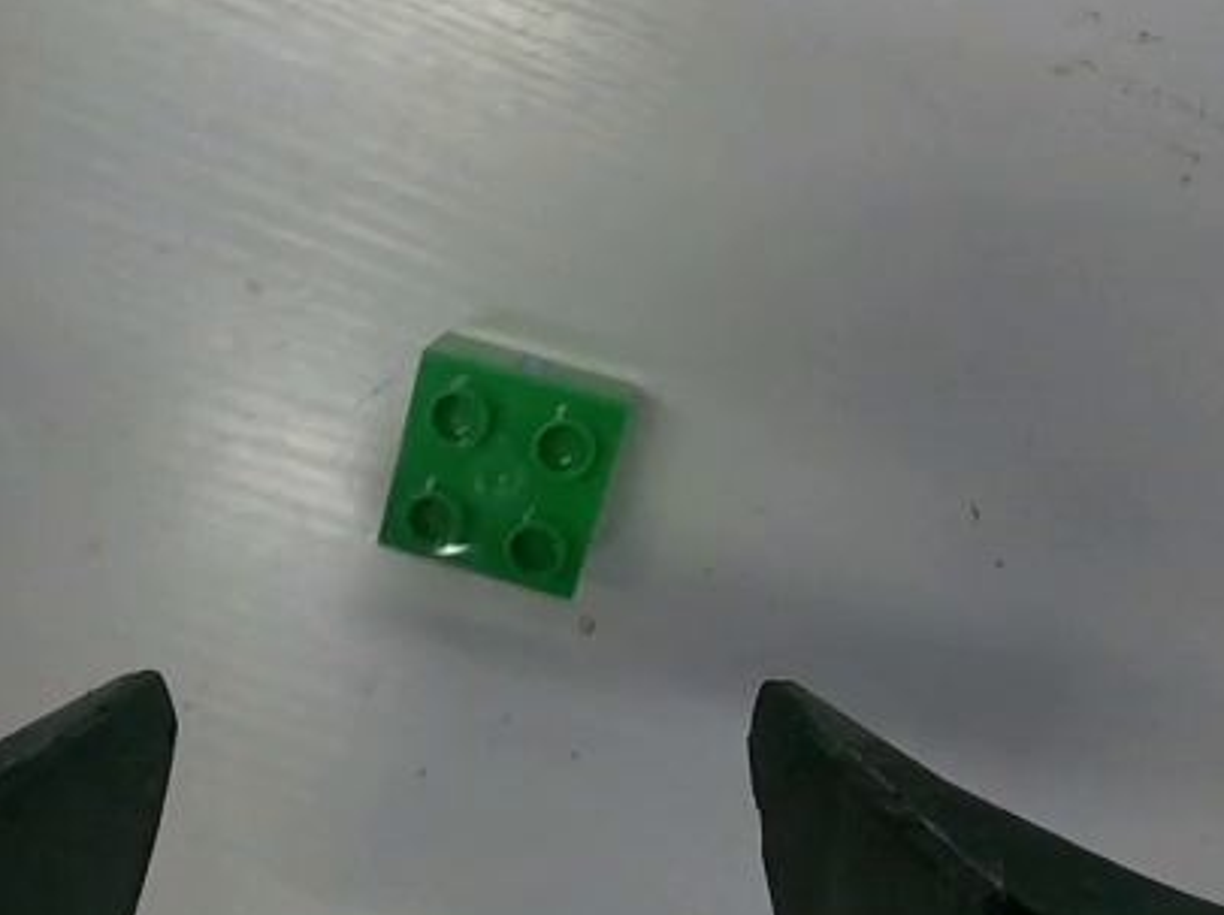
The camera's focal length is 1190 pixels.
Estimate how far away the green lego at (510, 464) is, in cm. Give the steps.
True size ≈ 3.2 cm
Endpoints: (404, 432), (607, 493)
Apparent size = √((607 − 404)² + (493 − 432)²) = 212 px
Depth = focal length × true size / apparent size = 1190 × 3.2 / 212 = 18.0 cm
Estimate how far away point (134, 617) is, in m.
0.210
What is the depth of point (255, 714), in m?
0.213
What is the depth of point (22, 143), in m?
0.187
